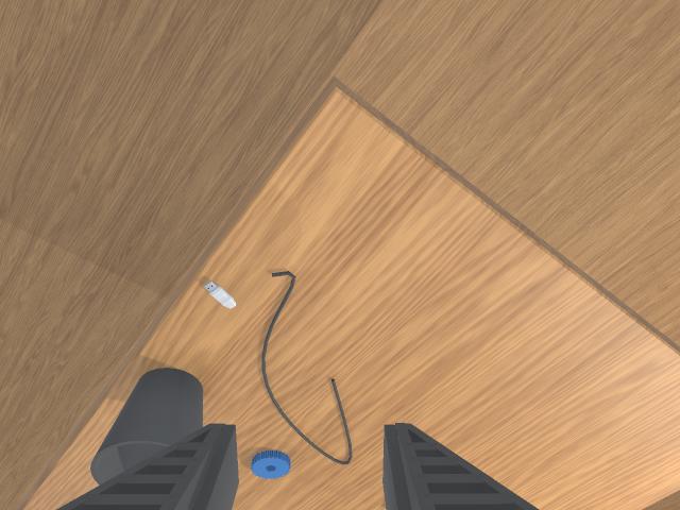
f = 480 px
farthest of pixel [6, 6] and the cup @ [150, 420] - pixel [6, 6]
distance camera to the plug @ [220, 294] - 37.7 cm
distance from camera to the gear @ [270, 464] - 50.6 cm
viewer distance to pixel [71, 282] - 110.8 cm
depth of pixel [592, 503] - 61.8 cm
